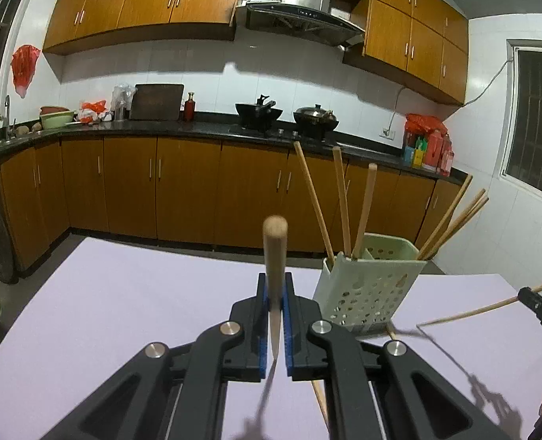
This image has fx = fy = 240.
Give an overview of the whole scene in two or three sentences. A black gripper holds a wooden stick upright over a pale lilac surface, near a light green holder with several more sticks in it. Another stick is held by a dark gripper at the right edge. Behind them are brown cabinets and a dark counter with pots, bags and bottles.
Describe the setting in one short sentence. It is a kitchen with wooden cabinets, a dark countertop and a pale-covered table in front.
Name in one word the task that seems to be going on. Sorting
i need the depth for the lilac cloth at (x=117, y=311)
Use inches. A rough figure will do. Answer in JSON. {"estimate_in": 11}
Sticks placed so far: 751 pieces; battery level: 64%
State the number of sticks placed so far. 751 pieces have been placed so far.
